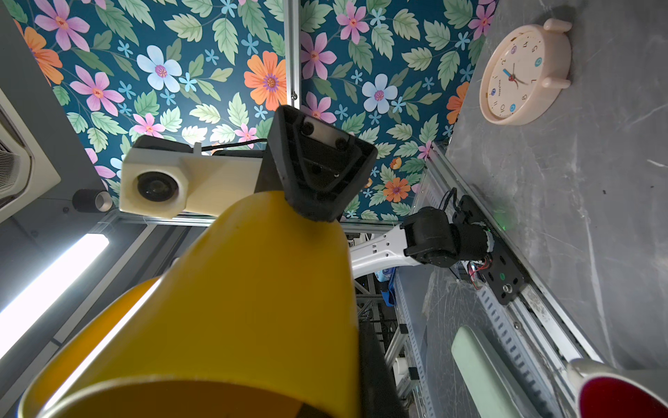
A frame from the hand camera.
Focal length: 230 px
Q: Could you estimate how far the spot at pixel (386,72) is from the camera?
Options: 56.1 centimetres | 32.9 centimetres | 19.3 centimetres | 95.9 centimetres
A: 56.1 centimetres
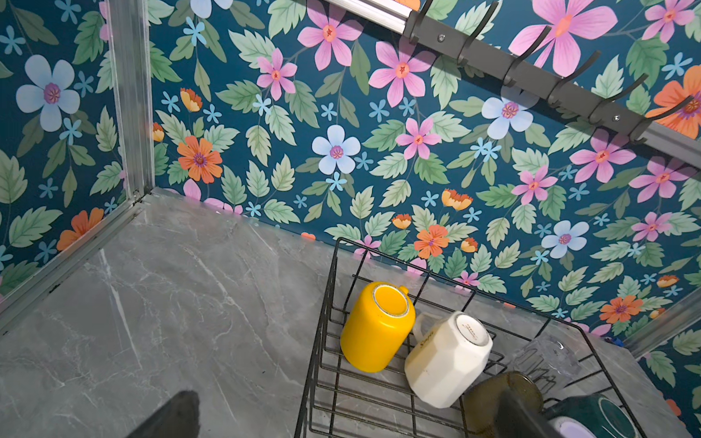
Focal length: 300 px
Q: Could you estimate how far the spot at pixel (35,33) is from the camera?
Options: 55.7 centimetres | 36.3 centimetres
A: 36.3 centimetres
